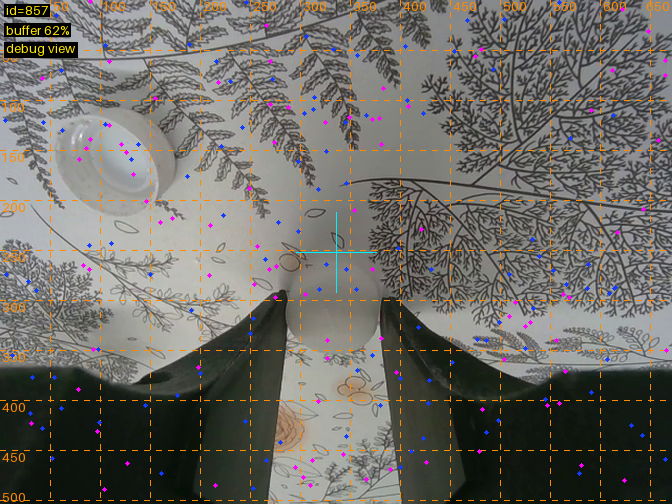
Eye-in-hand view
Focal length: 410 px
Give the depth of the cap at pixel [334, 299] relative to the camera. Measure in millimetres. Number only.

137

